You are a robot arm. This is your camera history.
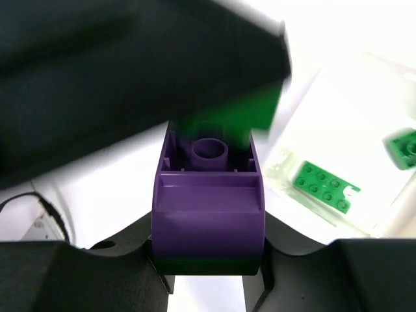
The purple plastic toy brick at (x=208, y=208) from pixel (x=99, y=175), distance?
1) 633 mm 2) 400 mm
2
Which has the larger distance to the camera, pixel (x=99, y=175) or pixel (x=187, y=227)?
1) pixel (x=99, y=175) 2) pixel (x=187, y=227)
1
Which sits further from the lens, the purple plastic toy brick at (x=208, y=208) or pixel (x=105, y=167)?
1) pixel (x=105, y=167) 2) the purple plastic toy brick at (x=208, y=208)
1
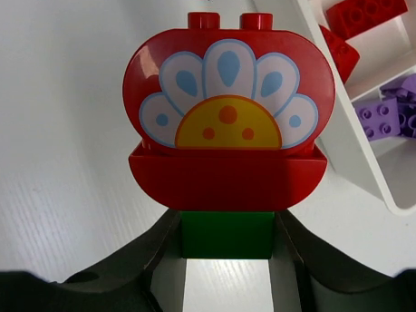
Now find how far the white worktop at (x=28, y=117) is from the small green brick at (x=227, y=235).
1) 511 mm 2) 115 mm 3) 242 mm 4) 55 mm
3
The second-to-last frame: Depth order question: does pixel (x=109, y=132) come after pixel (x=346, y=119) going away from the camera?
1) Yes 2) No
2
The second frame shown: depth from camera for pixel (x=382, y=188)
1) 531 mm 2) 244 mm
2
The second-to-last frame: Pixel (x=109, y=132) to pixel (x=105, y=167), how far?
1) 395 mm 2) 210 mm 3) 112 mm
1
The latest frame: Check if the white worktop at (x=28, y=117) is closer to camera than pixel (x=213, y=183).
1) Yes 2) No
2
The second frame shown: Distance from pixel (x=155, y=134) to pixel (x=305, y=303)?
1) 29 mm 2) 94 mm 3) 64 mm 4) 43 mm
3
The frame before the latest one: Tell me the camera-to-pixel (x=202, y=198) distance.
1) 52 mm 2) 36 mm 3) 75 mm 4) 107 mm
3
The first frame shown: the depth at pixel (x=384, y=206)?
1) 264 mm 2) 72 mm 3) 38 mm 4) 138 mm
1
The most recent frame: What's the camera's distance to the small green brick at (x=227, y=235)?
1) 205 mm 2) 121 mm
2
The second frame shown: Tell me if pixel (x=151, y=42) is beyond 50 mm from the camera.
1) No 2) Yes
2
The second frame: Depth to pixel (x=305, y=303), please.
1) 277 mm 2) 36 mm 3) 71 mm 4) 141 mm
3
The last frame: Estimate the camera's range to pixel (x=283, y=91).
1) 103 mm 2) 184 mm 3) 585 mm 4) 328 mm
1
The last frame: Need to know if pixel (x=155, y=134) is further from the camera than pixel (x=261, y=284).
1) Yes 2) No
2
